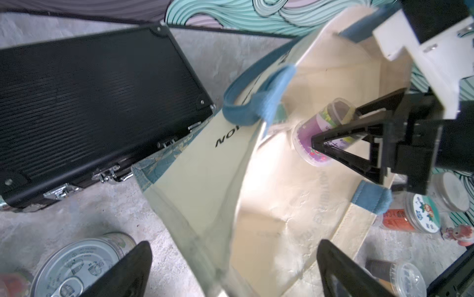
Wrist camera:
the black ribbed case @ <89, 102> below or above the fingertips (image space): above
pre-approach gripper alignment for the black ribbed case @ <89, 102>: 20.6 cm left / 3.9 cm up
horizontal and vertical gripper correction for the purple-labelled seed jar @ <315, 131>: 11.0 cm right / 1.0 cm up
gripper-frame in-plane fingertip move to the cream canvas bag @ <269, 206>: 6.6 cm right / 13.7 cm down
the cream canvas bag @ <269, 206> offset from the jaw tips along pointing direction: 17.1 cm
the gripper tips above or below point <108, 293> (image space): above
